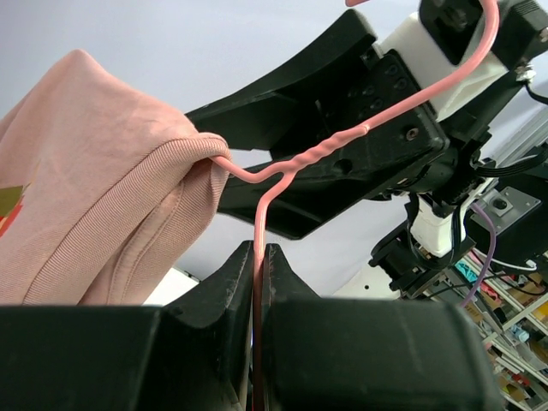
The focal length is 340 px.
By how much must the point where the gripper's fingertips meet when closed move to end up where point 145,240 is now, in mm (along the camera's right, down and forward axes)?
(-56, -3, 14)

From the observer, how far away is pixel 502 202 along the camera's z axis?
66.2 centimetres

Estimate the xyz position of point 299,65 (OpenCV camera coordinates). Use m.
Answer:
(0.015, -0.078, 0.180)

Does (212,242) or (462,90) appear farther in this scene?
(212,242)

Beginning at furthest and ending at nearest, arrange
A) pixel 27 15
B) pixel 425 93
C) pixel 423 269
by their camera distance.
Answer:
pixel 27 15
pixel 423 269
pixel 425 93

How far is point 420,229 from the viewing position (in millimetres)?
451

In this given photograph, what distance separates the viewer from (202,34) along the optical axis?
589 mm

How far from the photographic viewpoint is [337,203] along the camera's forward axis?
188 millimetres

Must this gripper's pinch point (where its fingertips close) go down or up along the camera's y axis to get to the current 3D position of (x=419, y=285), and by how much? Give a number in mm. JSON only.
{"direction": "down", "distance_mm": 91}

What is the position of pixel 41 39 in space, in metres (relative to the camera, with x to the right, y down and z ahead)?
(-0.389, -0.290, 0.562)

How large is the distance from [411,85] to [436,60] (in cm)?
1.6

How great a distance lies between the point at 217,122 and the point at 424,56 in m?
0.112

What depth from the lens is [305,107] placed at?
197 millimetres

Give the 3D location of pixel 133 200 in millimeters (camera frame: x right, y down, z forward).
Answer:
(-62, -4, 150)

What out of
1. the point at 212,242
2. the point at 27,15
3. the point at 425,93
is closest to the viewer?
the point at 425,93

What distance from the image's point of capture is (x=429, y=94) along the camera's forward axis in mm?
145

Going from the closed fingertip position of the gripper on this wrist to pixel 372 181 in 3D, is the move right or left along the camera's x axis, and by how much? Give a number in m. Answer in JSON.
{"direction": "right", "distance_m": 0.057}

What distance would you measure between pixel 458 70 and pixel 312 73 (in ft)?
0.225

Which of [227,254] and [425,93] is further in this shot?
[227,254]

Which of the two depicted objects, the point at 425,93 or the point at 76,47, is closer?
the point at 425,93

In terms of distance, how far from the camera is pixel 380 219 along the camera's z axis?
79.4cm

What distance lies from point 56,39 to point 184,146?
1.955 feet

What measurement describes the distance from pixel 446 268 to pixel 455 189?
240 millimetres

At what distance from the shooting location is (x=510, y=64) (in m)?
0.152

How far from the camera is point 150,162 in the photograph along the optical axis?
14.4cm

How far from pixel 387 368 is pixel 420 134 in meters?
0.140

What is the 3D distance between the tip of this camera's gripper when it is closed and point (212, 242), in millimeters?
642
